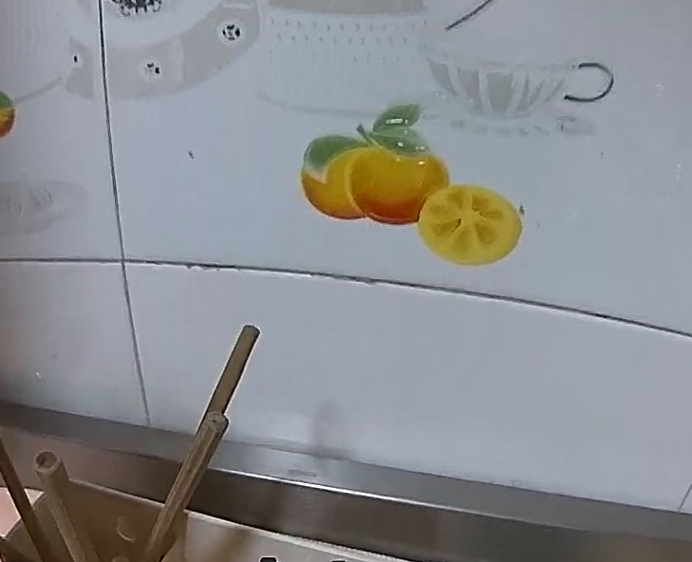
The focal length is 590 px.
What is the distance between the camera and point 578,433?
284mm
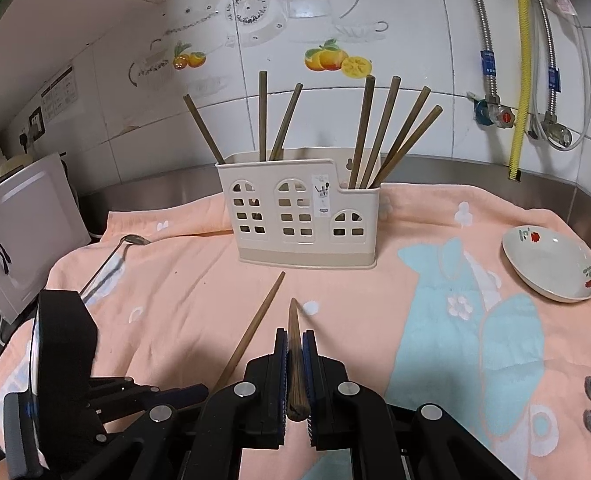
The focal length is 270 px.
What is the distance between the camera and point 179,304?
309mm
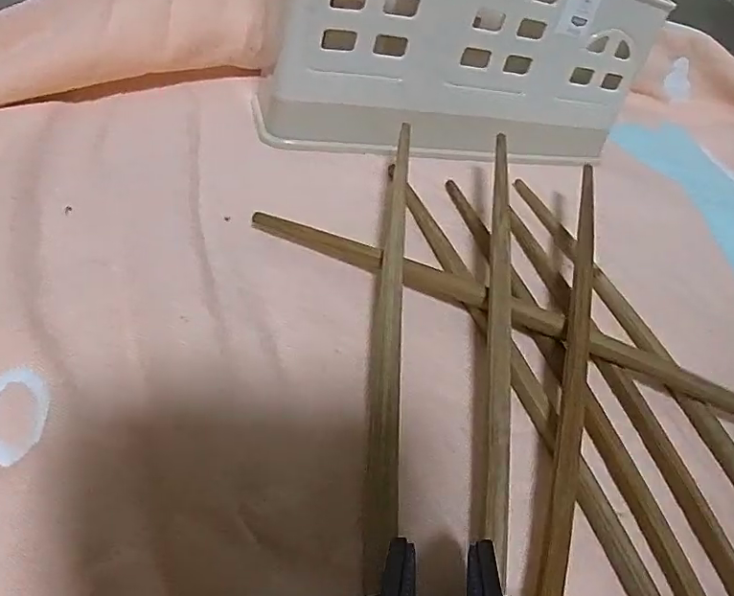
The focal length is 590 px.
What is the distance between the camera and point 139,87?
283mm
